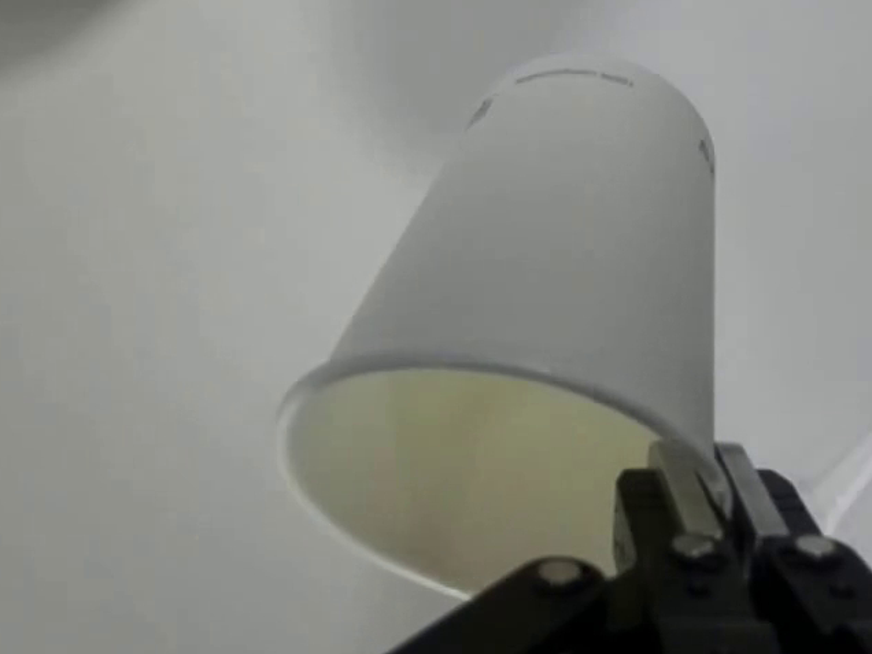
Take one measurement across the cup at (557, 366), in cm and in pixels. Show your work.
Actual size ≈ 12.1 cm
Edges: (417, 580), (710, 136)
Apparent size = sqrt((710 - 417)^2 + (580 - 136)^2) = 532 px
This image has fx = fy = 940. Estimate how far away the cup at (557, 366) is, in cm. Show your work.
Depth = focal length * actual size / apparent size = 940 * 12.1 / 532 = 21.4 cm
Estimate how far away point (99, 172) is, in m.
0.232
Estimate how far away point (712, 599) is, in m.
0.113
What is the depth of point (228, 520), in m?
0.252
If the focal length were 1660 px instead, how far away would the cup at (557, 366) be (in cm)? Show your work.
Depth = focal length * actual size / apparent size = 1660 * 12.1 / 532 = 37.8 cm
